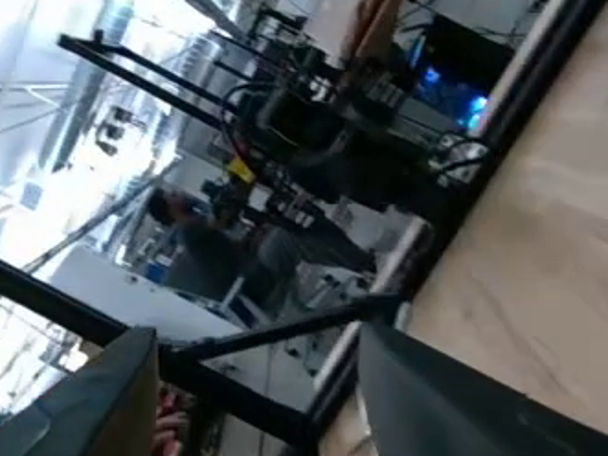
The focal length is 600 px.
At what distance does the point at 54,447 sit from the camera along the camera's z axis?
2.28 inches

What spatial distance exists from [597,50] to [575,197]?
0.618 feet

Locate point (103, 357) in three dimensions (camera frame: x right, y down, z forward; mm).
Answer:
(-30, 19, 84)

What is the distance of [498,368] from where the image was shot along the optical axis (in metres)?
0.500

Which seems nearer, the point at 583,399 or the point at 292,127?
the point at 583,399

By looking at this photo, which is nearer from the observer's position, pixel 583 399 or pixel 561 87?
pixel 583 399

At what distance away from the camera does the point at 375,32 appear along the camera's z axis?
5.689 ft

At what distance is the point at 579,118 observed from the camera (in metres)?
0.595

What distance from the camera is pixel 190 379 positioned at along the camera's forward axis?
2.587 ft

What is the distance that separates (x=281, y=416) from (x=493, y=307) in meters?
0.355

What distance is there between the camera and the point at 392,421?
94 millimetres

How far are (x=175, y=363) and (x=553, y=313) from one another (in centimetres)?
48.8

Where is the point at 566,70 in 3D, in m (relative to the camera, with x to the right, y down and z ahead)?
(0.266, -0.161, 0.672)

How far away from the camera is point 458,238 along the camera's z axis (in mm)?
707

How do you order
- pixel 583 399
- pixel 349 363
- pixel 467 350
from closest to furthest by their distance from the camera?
pixel 583 399, pixel 467 350, pixel 349 363

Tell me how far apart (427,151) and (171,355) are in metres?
0.415

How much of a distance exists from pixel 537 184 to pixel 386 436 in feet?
1.808

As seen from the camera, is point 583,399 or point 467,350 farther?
point 467,350

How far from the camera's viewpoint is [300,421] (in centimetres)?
78.6

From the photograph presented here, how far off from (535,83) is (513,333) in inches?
12.34

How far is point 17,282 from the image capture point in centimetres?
76.1

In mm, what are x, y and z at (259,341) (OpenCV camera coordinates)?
(-57, 141, 737)

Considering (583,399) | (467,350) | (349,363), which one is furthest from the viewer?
(349,363)
